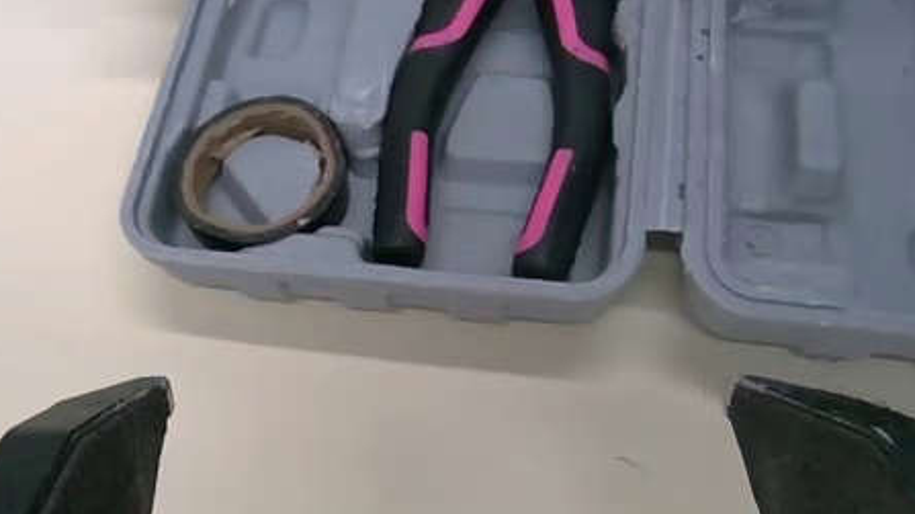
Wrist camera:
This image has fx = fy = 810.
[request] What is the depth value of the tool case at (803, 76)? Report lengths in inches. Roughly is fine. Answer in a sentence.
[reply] That's 7 inches.
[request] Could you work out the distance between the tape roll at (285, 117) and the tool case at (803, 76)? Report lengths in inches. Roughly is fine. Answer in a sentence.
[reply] It's about 5 inches.
